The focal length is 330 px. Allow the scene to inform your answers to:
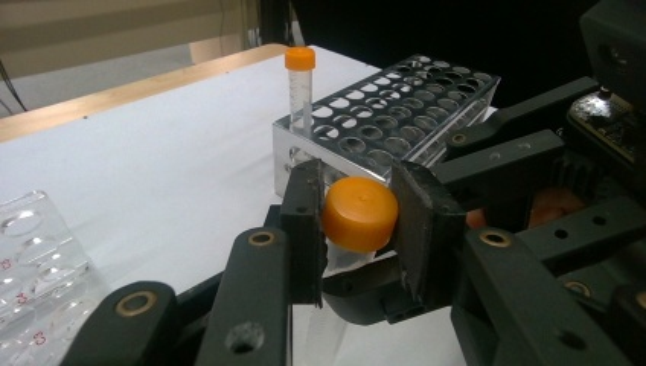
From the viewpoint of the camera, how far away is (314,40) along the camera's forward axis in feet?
4.826

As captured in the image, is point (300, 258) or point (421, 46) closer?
point (300, 258)

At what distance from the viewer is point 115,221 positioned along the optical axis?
0.864 feet

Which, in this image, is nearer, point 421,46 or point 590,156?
point 590,156

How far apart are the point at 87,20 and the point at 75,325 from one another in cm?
154.5

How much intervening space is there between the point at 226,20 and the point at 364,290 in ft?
6.027

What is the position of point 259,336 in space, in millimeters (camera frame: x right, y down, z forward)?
(-9, 23, 49)

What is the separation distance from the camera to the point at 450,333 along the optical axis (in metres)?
0.211

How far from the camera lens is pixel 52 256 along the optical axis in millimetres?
156

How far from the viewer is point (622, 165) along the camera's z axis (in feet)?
0.306

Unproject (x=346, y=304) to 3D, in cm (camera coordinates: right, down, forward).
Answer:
(0.7, 3.7, 10.2)

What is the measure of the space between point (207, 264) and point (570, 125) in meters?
0.224

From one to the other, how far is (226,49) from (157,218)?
167.0 centimetres

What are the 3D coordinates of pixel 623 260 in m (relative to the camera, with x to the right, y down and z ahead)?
(0.079, 0.020, 0.086)

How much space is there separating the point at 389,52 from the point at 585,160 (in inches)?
46.63

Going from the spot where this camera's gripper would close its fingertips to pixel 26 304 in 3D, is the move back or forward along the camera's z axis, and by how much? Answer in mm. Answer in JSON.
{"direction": "forward", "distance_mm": 27}

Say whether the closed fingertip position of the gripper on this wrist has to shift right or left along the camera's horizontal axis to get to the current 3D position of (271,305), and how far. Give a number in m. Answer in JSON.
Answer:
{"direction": "left", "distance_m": 0.018}

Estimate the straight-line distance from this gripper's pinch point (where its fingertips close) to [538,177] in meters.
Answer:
0.069

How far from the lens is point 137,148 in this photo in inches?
13.37

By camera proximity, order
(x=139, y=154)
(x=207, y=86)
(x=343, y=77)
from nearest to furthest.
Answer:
(x=139, y=154) → (x=207, y=86) → (x=343, y=77)

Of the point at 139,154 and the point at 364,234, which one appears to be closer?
the point at 364,234

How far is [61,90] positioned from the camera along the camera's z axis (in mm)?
1830

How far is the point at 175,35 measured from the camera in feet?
4.990

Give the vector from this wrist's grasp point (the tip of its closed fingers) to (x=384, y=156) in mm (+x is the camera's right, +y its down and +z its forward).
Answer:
(33, -21, 119)

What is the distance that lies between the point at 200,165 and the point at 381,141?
0.604ft

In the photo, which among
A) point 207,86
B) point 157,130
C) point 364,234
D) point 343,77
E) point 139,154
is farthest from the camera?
point 343,77

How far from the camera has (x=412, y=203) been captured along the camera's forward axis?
85 mm
